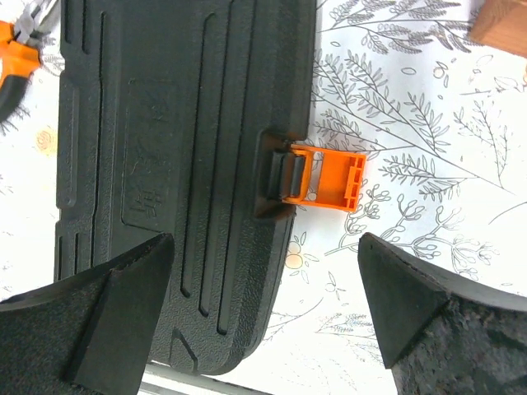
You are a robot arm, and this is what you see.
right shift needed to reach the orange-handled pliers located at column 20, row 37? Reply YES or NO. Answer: NO
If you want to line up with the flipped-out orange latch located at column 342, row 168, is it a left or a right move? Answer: right
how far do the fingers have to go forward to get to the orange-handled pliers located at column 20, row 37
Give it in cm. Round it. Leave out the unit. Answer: 17
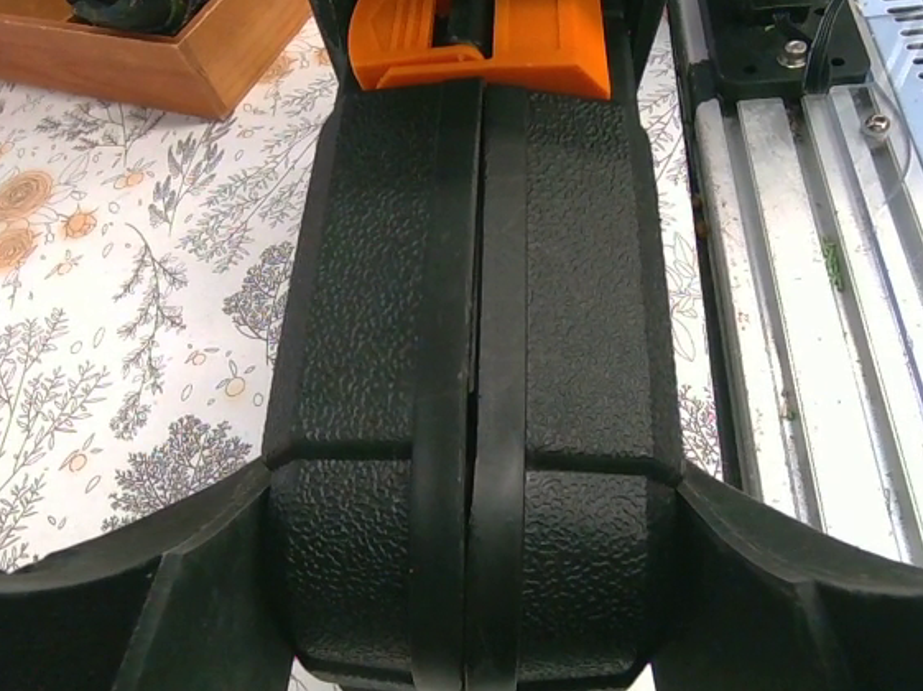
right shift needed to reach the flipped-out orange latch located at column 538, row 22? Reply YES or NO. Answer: YES
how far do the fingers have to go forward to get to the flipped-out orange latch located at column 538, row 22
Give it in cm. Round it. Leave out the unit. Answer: 5
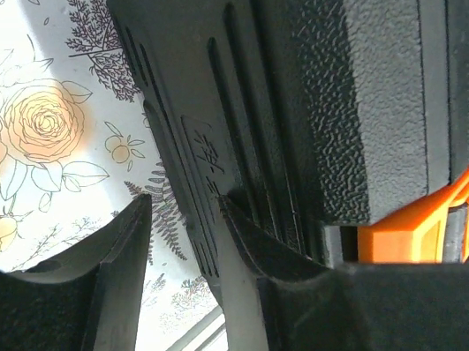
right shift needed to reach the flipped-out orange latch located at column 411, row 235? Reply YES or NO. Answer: YES
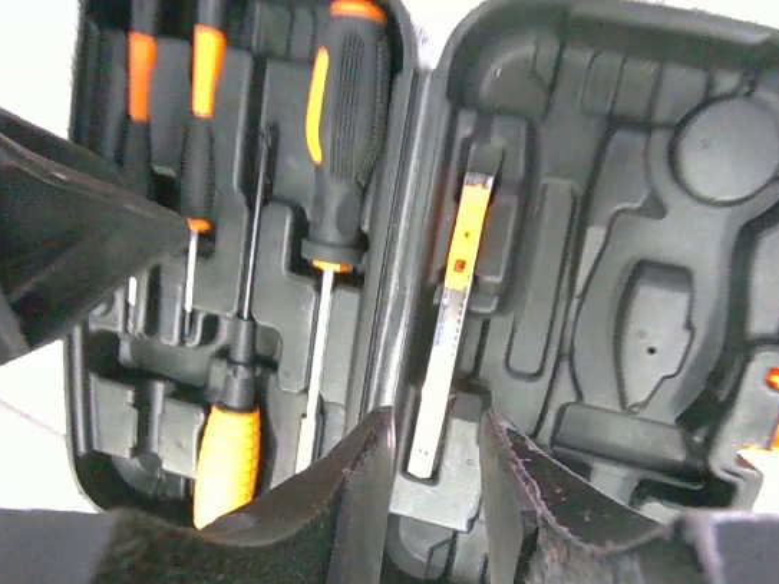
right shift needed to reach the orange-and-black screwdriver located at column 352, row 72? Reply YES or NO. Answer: NO
